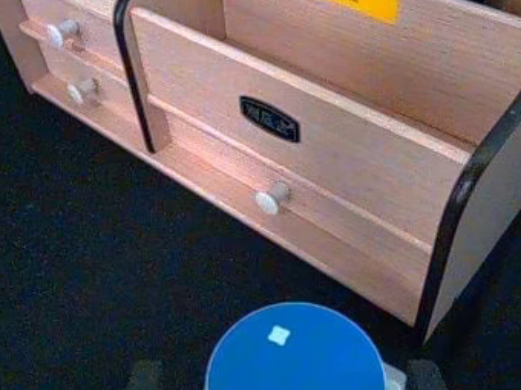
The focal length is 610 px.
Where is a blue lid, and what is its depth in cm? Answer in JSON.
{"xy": [296, 380], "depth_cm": 17.0}
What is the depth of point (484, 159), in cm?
17.8
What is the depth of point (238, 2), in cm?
29.6
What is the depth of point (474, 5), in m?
0.217
